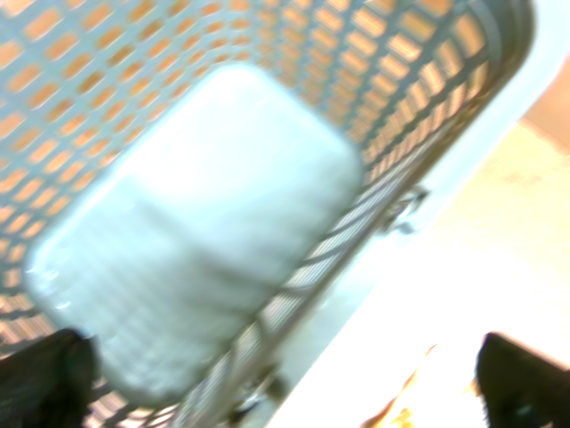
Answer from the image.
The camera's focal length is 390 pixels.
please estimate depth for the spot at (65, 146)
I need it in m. 0.352
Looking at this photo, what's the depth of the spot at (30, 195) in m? 0.357
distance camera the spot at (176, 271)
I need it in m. 0.416
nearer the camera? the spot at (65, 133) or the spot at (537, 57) spot at (537, 57)
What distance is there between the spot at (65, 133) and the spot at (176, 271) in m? 0.173
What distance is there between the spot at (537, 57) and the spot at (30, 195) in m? 0.401
